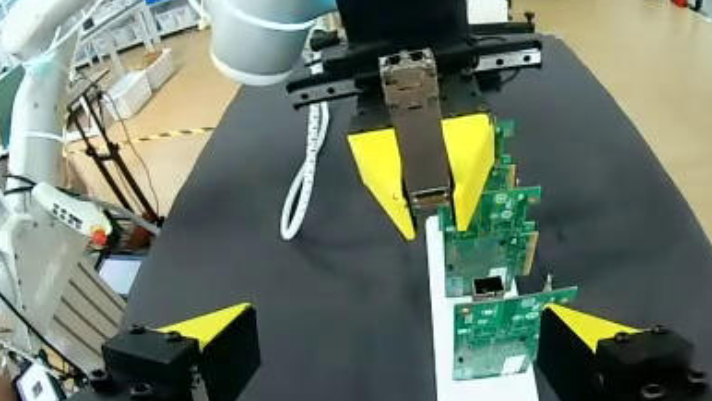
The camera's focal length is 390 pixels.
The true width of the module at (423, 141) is 1.2 centimeters.
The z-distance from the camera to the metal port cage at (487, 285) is 18.5 centimeters.
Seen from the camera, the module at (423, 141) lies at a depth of 11.2 centimeters.
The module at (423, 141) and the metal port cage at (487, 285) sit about 10.2 centimeters from each other.
